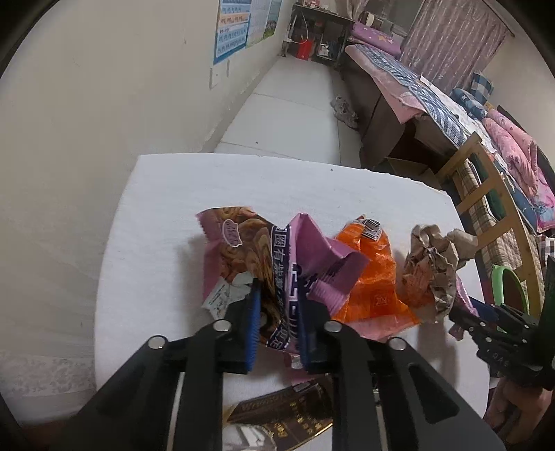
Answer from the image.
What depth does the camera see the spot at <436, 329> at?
Somewhere near 18.9 cm.
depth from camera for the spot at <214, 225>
The spot at <214, 225> sits about 14.2 cm away.
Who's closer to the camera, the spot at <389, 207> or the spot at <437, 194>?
The closer one is the spot at <389, 207>.
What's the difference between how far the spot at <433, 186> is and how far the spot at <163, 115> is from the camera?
That's about 28.8 cm.
